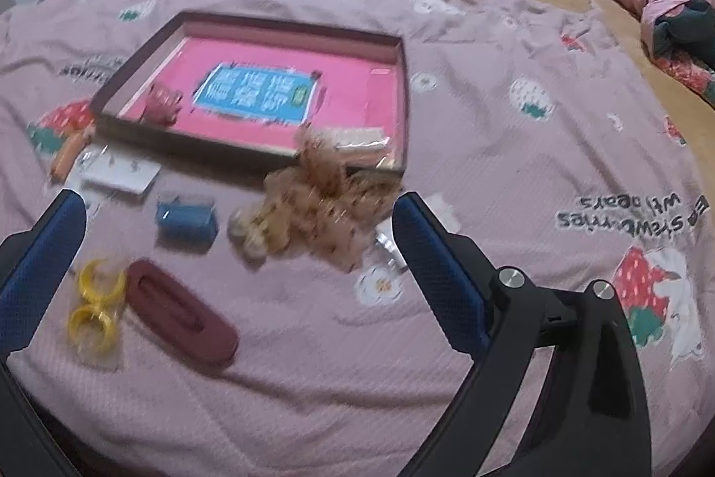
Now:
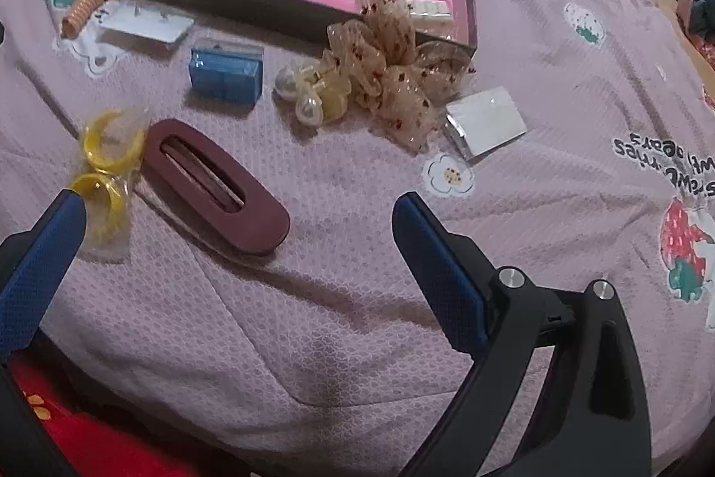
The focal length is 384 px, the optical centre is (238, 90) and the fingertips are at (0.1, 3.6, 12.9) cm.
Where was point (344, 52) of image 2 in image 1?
[279, 199]
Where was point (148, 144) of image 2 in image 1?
[129, 281]
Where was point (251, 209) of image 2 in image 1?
[209, 330]
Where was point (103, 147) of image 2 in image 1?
[95, 282]
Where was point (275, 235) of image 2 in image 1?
[228, 349]
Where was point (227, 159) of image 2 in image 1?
[189, 294]
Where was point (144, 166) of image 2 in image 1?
[127, 297]
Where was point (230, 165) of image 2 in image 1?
[191, 298]
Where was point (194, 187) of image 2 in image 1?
[166, 313]
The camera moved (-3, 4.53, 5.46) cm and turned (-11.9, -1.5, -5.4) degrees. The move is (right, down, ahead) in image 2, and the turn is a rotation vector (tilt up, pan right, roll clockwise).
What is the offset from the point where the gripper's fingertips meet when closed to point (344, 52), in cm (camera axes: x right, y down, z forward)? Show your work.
Same point in image 1: (279, 199)
Lens distortion: too large to triangulate
Depth ≈ 21.3 cm
Right of the camera ≈ 6.1 cm
Down from the camera ≈ -2.2 cm
Offset = (right, down, depth) - fingertips = (6.1, -2.2, 21.3) - (0.1, 3.6, 12.9) = (6.0, -5.8, 8.4) cm
Between the fingers? no
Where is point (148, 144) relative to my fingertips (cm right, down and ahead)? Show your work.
Same point in image 1: (129, 281)
Lens distortion: too large to triangulate
Depth ≈ 20.5 cm
Right of the camera ≈ -5.0 cm
Down from the camera ≈ 3.0 cm
Offset = (right, down, depth) - fingertips = (-5.0, 3.0, 20.5) - (0.1, 3.6, 12.9) = (-5.1, -0.6, 7.6) cm
Between the fingers? no
